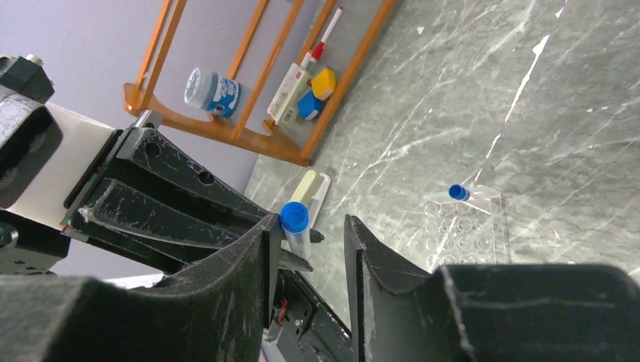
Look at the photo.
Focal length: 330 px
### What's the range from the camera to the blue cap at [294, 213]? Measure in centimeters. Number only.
14.9

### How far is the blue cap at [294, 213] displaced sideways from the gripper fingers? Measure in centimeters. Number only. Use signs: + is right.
-0.8

